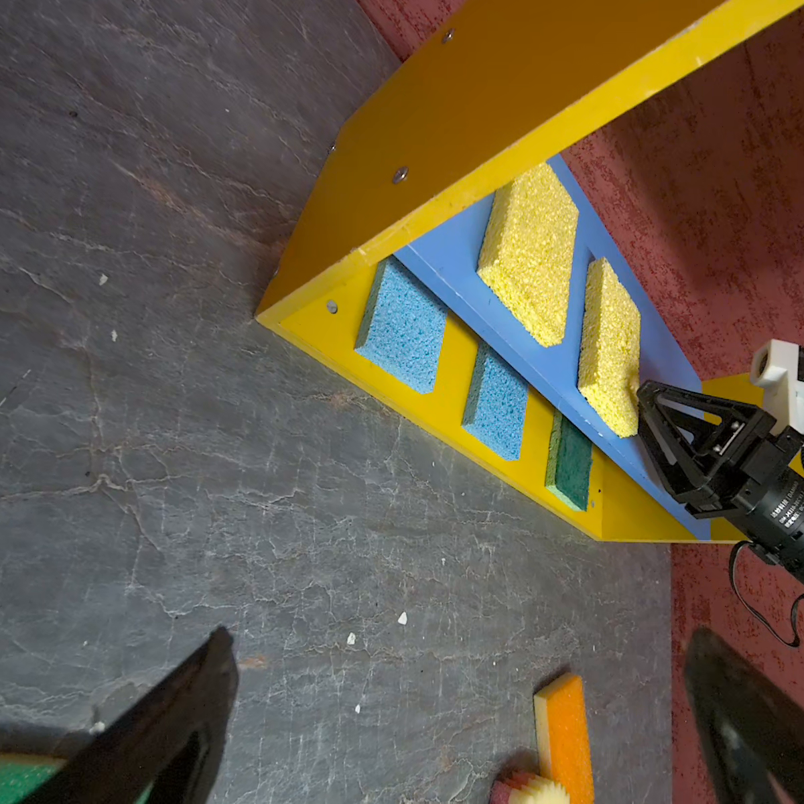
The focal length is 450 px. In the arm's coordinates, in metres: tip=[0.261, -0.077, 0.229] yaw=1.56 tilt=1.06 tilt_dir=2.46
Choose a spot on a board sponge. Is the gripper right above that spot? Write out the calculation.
Board sponge: at (610, 325)
Going straight down, the gripper lands at: (134, 592)
Offset right in the image ~ 0.249 m
Offset up in the image ~ 0.178 m
Image right, in the arm's axes = (cos(yaw), sin(yaw)) = (cos(1.56), sin(1.56)) = (0.011, 1.000)
Image up, in the arm's axes = (-sin(yaw), cos(yaw)) = (-1.000, 0.011)
Move = offset right * image right + offset up * image up = 0.249 * (0.011, 1.000) + 0.178 * (-1.000, 0.011) = (-0.175, 0.251) m
Goal = tip + move = (0.261, -0.077) + (-0.175, 0.251) = (0.086, 0.174) m
Distance to move = sqrt((-0.175)**2 + 0.251**2) = 0.306 m
Lined up (within 0.02 m)? 0.306 >= 0.02, so no
